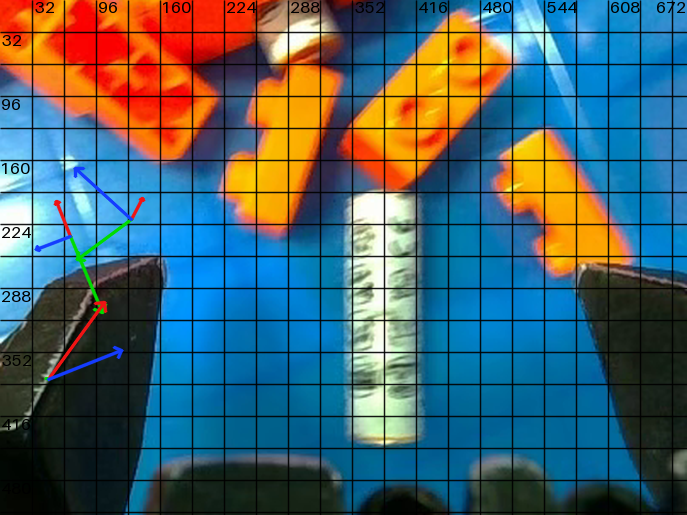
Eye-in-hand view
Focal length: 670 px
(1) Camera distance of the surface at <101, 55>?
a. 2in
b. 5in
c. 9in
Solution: b. 5in
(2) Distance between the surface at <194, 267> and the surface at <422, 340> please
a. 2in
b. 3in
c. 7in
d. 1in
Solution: a. 2in
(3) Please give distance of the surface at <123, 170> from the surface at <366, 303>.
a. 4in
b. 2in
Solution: b. 2in
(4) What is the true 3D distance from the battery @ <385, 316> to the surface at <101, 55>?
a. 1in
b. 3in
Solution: b. 3in
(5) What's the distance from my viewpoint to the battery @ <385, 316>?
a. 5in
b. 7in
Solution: a. 5in
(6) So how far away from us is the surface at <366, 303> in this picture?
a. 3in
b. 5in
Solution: b. 5in
